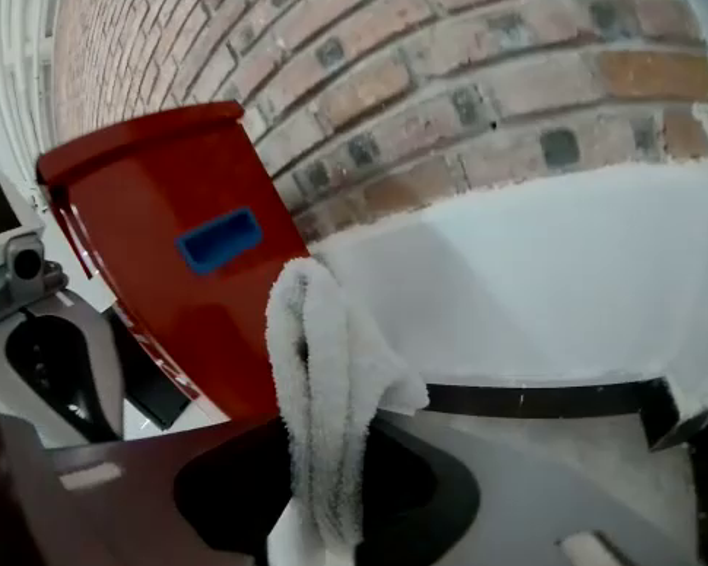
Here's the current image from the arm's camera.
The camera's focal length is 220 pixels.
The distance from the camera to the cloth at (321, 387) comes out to seven centimetres.
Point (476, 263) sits twenty-three centimetres from the camera.
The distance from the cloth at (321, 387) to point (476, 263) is twenty-two centimetres.
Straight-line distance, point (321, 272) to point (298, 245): seventeen centimetres.
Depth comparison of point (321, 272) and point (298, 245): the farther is point (298, 245).
